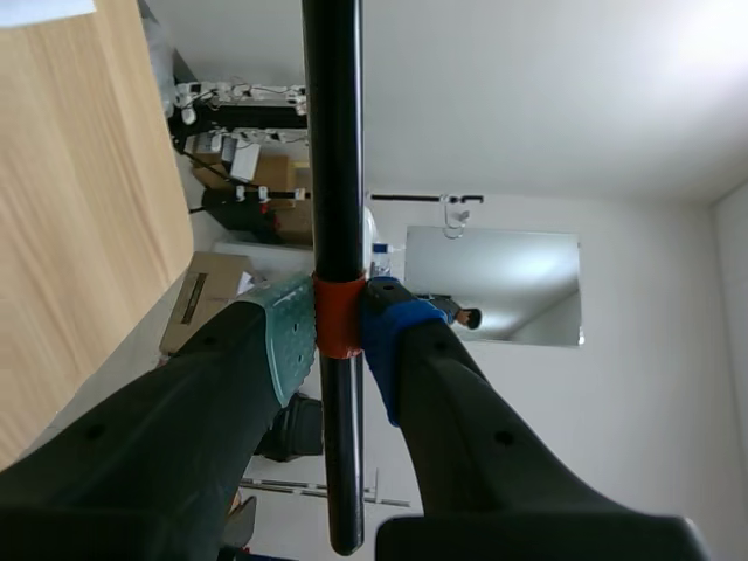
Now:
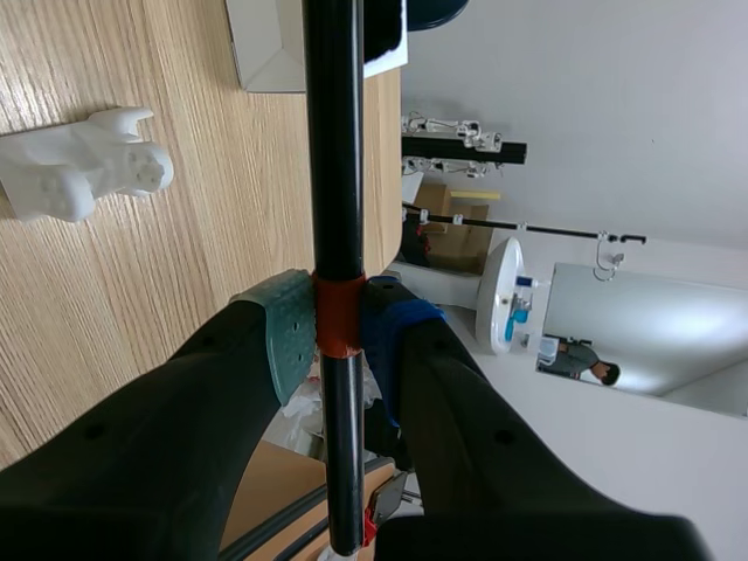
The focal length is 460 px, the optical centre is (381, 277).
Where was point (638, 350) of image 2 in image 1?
[491, 299]
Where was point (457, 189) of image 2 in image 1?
[300, 160]
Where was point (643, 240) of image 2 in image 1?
[481, 199]
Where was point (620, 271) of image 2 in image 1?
[467, 228]
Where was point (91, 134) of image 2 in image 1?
out of view
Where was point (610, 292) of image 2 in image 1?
[461, 248]
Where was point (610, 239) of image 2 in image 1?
[451, 200]
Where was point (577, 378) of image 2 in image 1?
hidden
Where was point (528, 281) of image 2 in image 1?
[384, 247]
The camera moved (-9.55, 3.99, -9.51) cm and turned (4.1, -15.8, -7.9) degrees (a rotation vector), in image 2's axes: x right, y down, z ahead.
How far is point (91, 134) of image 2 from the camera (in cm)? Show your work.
In image 1: out of view, so can't triangulate
Estimated depth: about 23.1 cm
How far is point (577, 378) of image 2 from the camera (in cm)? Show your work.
In image 1: hidden, so can't triangulate
Estimated depth: about 219.8 cm
